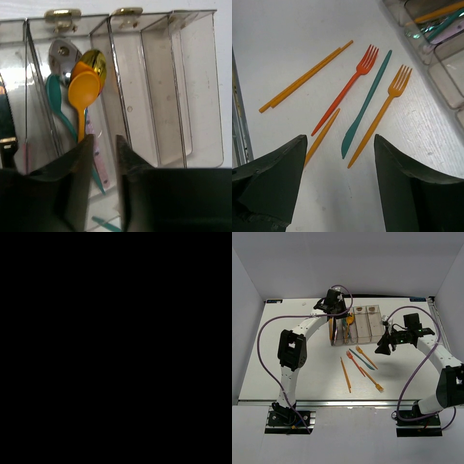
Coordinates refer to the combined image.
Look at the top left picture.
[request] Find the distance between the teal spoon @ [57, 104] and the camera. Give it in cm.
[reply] Maybe 22.1 cm.
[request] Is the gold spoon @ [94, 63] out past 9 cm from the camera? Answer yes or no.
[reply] yes
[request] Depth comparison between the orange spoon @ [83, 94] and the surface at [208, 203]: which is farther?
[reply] The orange spoon @ [83, 94] is the farther one.
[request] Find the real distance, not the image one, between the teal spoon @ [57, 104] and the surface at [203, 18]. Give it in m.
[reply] Roughly 0.241 m.
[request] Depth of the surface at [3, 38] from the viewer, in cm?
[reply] Roughly 19.2 cm from the viewpoint.
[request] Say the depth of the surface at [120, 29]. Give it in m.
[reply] It's about 0.249 m away.
